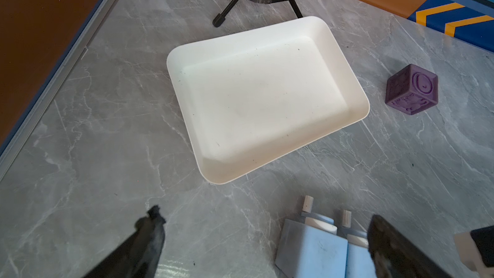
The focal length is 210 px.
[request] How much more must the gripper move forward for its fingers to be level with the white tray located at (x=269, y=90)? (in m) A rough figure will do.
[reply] 0.26 meters
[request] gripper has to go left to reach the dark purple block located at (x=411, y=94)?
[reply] no
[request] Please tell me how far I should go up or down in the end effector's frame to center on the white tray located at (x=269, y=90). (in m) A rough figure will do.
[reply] 0.05 meters down
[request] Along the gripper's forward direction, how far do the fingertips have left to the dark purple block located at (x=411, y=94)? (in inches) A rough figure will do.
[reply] 10 inches
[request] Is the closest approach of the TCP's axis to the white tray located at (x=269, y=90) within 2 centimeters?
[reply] no
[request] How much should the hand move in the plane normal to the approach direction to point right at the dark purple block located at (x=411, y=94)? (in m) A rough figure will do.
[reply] 0.24 meters to the right; 0.05 meters down
